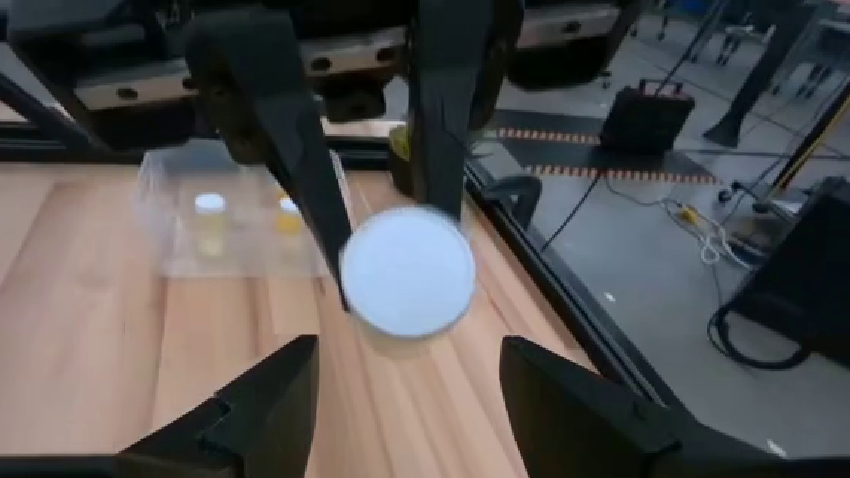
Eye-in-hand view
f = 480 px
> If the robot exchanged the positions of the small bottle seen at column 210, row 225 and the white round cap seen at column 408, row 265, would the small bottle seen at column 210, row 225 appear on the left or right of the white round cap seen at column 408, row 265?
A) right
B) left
A)
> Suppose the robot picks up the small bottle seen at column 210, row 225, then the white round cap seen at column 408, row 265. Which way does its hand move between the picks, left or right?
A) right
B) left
A)
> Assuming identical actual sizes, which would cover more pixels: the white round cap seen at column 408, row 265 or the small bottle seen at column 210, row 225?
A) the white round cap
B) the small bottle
A)
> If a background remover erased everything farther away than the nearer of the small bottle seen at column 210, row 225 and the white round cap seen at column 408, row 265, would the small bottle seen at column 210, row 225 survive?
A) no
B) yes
A)
